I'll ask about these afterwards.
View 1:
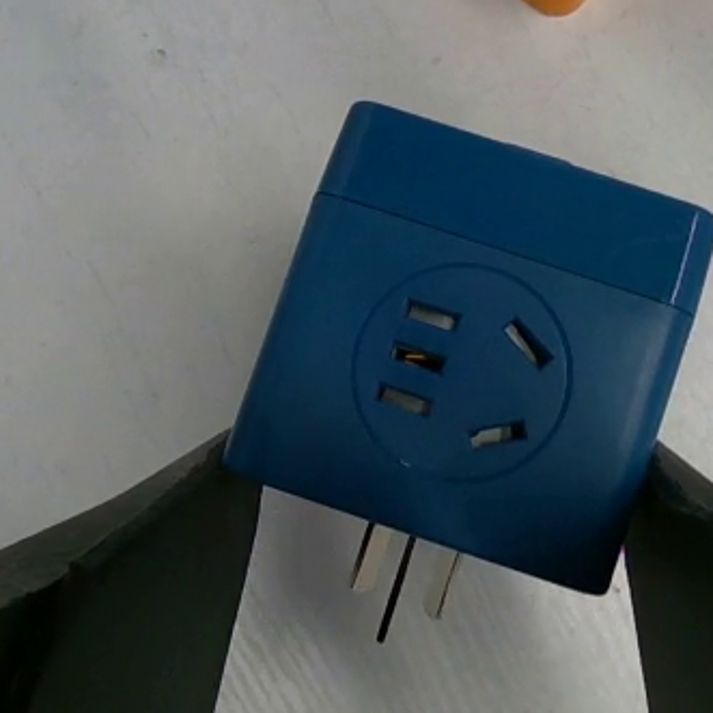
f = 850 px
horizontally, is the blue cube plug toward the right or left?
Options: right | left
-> right
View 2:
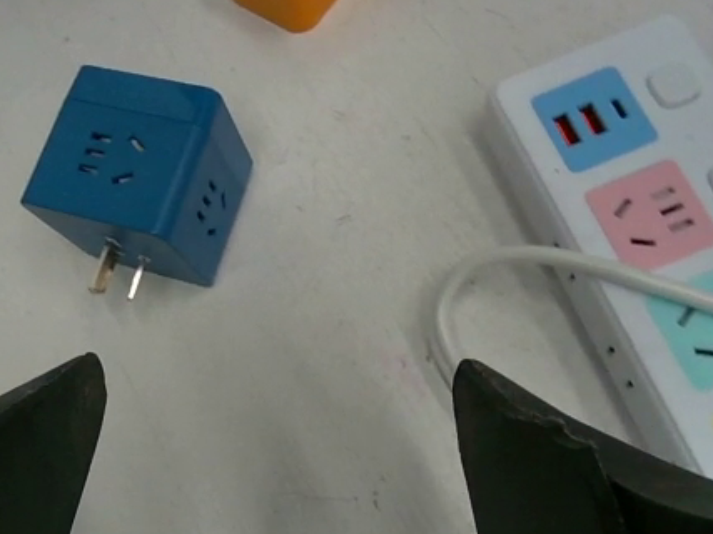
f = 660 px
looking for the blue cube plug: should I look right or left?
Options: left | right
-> left
